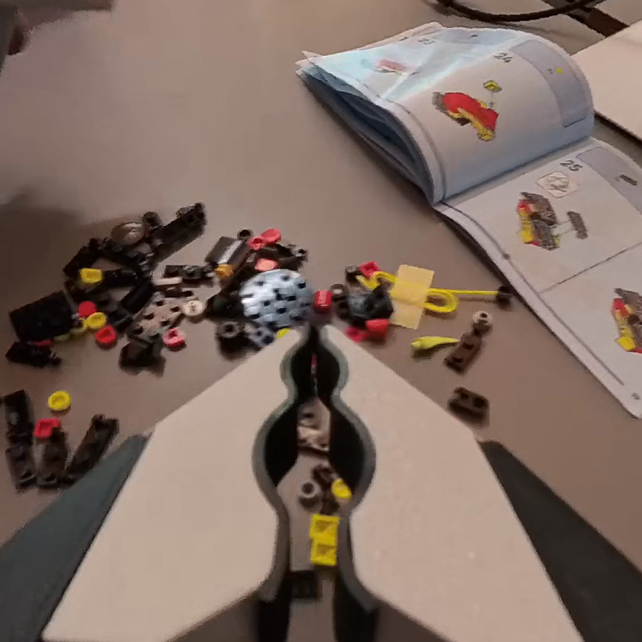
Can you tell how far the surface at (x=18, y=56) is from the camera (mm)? About 374 mm from the camera.
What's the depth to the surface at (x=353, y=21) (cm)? Approximately 39.3 cm.
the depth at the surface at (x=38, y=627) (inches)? 2.5 in.
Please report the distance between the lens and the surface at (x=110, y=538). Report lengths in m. 0.074 m or so.
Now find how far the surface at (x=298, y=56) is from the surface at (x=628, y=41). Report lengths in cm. I get 19.8 cm.
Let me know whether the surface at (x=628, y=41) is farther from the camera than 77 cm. no
